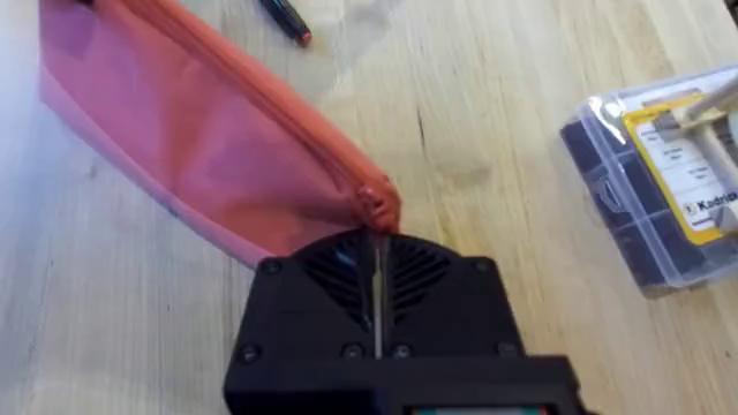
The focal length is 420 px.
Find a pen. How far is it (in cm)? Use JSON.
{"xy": [298, 29], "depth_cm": 30.4}
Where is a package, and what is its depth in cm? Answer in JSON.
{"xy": [657, 186], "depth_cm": 27.0}
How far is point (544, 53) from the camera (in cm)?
34.2
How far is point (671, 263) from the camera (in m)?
0.258
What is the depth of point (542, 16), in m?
0.356
